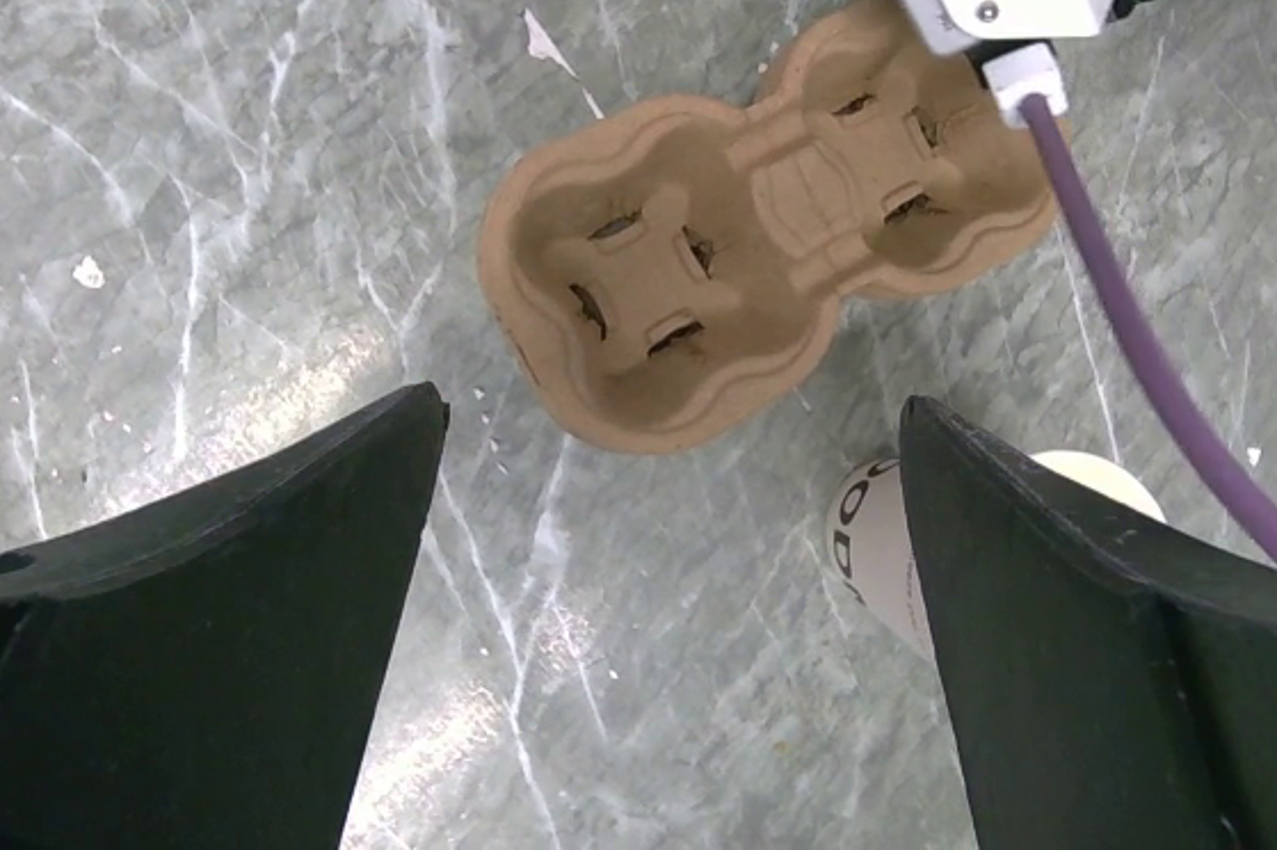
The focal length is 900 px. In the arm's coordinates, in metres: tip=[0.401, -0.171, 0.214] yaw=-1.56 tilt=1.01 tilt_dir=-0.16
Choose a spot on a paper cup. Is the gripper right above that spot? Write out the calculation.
Paper cup: at (871, 554)
Spot straight below the gripper: (569, 406)
Gap right in the picture ≈ 0.109 m
Gap up in the picture ≈ -0.050 m
Picture right, in the arm's axes = (cos(yaw), sin(yaw)) = (cos(-1.56), sin(-1.56)) = (0.011, -1.000)
Picture up, in the arm's axes = (-sin(yaw), cos(yaw)) = (1.000, 0.011)
Move = gap right · picture right + gap up · picture up = 0.109 · (0.011, -1.000) + (-0.050) · (1.000, 0.011) = (-0.049, -0.110) m
Target = tip + move = (0.401, -0.171) + (-0.049, -0.110) = (0.352, -0.281) m
Distance to move = √((-0.049)² + (-0.110)²) = 0.120 m
Lined up (within 0.02 m)? 0.120 ≥ 0.02, so no
